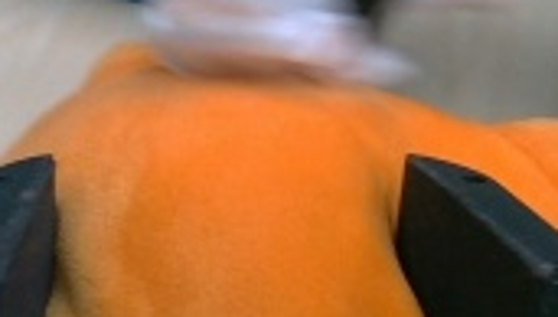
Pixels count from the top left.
Need the farther of the spot at column 527, row 50 and the spot at column 79, row 151 from the camera.

Comparing the spot at column 527, row 50 with the spot at column 79, row 151, the object at greater depth is the spot at column 527, row 50.

How distant is the spot at column 275, row 37 from the spot at column 553, row 266?

A string stretched from the spot at column 553, row 266 to the spot at column 275, row 37 would measure 56 mm.

What is the Euclidean distance between the spot at column 527, row 50 and the spot at column 145, row 233?

The 3D distance between the spot at column 527, row 50 and the spot at column 145, row 233 comes to 248 mm.

Estimate the distance from the camera to the spot at column 275, row 37.

The camera sees the spot at column 275, row 37 at a depth of 113 mm.

Estimate the real-world distance between the spot at column 422, row 178 and the spot at column 236, row 21.

The distance from the spot at column 422, row 178 to the spot at column 236, row 21 is 38 mm.

depth from camera for the spot at column 236, row 21

In this image, the depth of the spot at column 236, row 21 is roughly 112 mm.

The spot at column 553, row 266 — depth?

Seen from the camera, the spot at column 553, row 266 lies at a depth of 75 mm.

From the camera, how far is the spot at column 422, row 178?

The picture puts the spot at column 422, row 178 at a depth of 97 mm.

